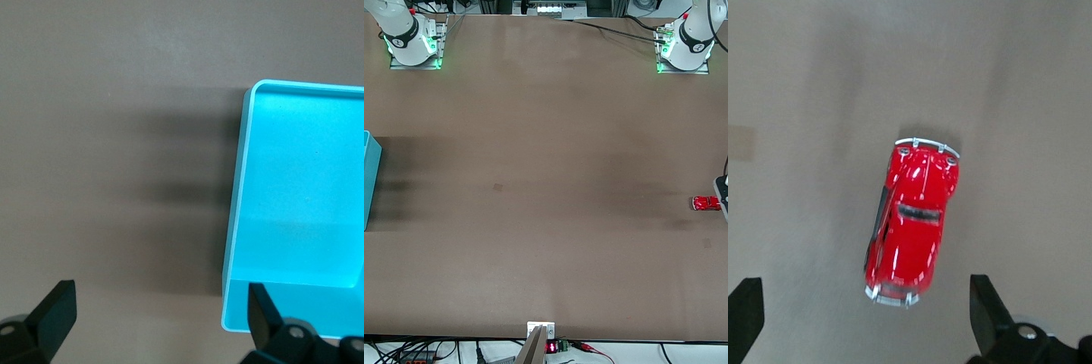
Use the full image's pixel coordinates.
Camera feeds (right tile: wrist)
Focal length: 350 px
The overall length of the red beetle toy at (910, 221) works out to 12.1 centimeters.
In reality, the red beetle toy at (910, 221) is 4.3 centimeters wide.
The red beetle toy at (910, 221) is at a depth of 20.7 centimeters.
